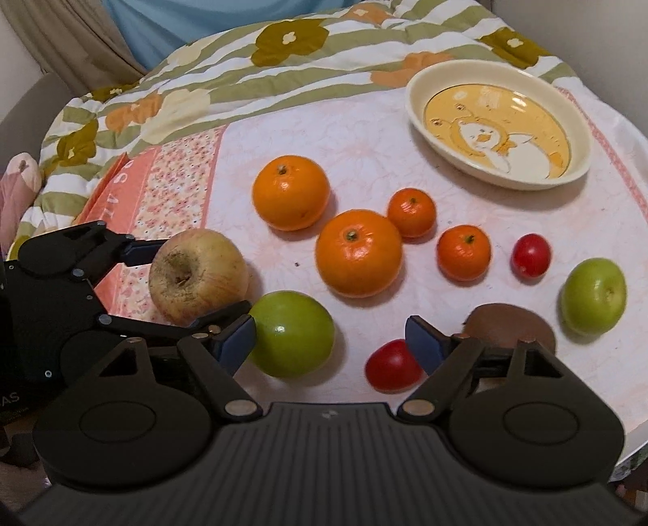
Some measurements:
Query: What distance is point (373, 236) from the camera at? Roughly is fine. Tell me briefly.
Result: About 7in.
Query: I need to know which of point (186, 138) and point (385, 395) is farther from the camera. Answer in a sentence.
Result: Point (186, 138) lies farther out.
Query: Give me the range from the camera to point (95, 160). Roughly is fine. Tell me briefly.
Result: Approximately 29in.
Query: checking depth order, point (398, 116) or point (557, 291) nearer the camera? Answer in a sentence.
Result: That's point (557, 291).
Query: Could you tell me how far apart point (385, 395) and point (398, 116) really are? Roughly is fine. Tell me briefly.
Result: ~10in
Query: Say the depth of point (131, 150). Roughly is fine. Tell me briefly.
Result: About 29in from the camera.
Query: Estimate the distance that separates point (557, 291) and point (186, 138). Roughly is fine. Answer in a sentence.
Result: That's roughly 18in.
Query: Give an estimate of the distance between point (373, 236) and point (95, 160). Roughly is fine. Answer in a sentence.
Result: I'd say 39in.
